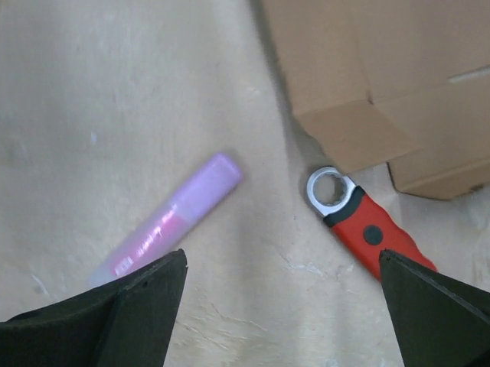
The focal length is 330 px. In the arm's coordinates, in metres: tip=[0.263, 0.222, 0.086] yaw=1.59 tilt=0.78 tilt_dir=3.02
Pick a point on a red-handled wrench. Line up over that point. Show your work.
Red-handled wrench: pixel (358, 221)
Where the gripper would land: (268, 222)
Error right in the image ≈ 0.058 m
Error up in the image ≈ 0.002 m
Image right, in the arm's axes = (cos(yaw), sin(yaw)) = (cos(1.59), sin(1.59)) = (-0.019, 1.000)
Image up, in the arm's axes = (-sin(yaw), cos(yaw)) = (-1.000, -0.019)
Move = error right × image right + error up × image up = 0.058 × (-0.019, 1.000) + 0.002 × (-1.000, -0.019) = (-0.003, 0.058) m
Goal = tip + move = (0.263, 0.222) + (-0.003, 0.058) = (0.260, 0.280) m
Distance to move = √((-0.003)² + 0.058²) = 0.058 m
Already lined up (within 0.02 m)? 0.058 ≥ 0.02, so no
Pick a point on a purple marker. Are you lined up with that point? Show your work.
Purple marker: pixel (203, 191)
Where the gripper would land: (268, 222)
Error right in the image ≈ -0.041 m
Error up in the image ≈ 0.022 m
Image right, in the arm's axes = (cos(yaw), sin(yaw)) = (cos(1.59), sin(1.59)) = (-0.019, 1.000)
Image up, in the arm's axes = (-sin(yaw), cos(yaw)) = (-1.000, -0.019)
Move = error right × image right + error up × image up = -0.041 × (-0.019, 1.000) + 0.022 × (-1.000, -0.019) = (-0.021, -0.041) m
Goal = tip + move = (0.263, 0.222) + (-0.021, -0.041) = (0.242, 0.181) m
Distance to move = √((-0.021)² + (-0.041)²) = 0.046 m
Lined up (within 0.02 m)? 0.046 ≥ 0.02, so no
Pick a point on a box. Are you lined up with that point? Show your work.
Box: pixel (444, 87)
Where the gripper would land: (268, 222)
Error right in the image ≈ 0.126 m
Error up in the image ≈ 0.095 m
Image right, in the arm's axes = (cos(yaw), sin(yaw)) = (cos(1.59), sin(1.59)) = (-0.019, 1.000)
Image up, in the arm's axes = (-sin(yaw), cos(yaw)) = (-1.000, -0.019)
Move = error right × image right + error up × image up = 0.126 × (-0.019, 1.000) + 0.095 × (-1.000, -0.019) = (-0.097, 0.124) m
Goal = tip + move = (0.263, 0.222) + (-0.097, 0.124) = (0.166, 0.346) m
Distance to move = √((-0.097)² + 0.124²) = 0.157 m
Lined up (within 0.02 m)? 0.157 ≥ 0.02, so no
